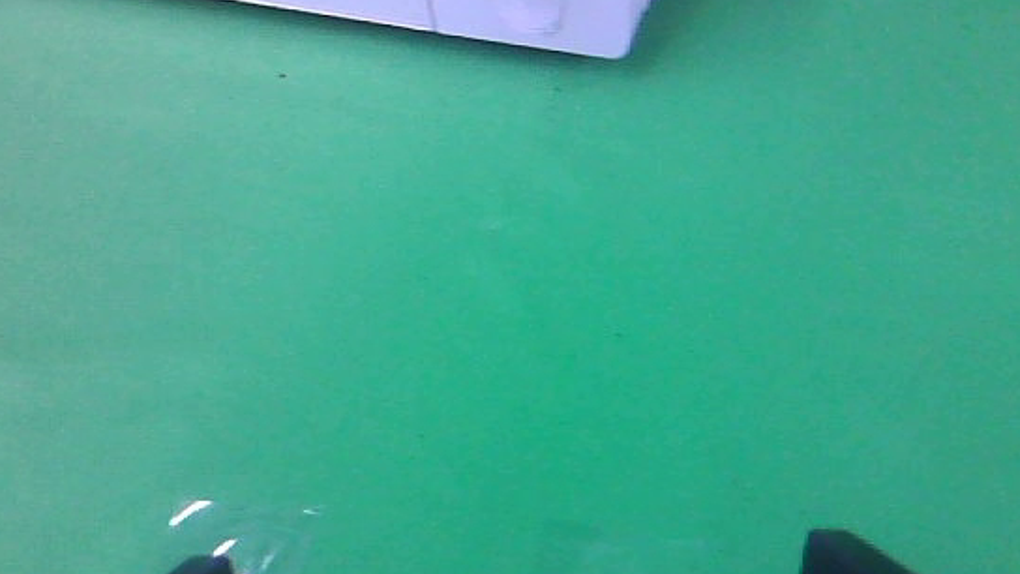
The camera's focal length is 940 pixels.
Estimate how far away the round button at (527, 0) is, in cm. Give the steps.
Real size ≈ 3.3 cm
Opposite edges: (490, 0), (563, 0)
Apparent size = 563 - 490 = 73 px
Distance from the camera = focal length × real size / apparent size = 940 × 3.3 / 73 = 42.5 cm
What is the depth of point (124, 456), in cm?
37.3
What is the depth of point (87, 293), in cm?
40.8
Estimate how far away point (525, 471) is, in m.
0.353
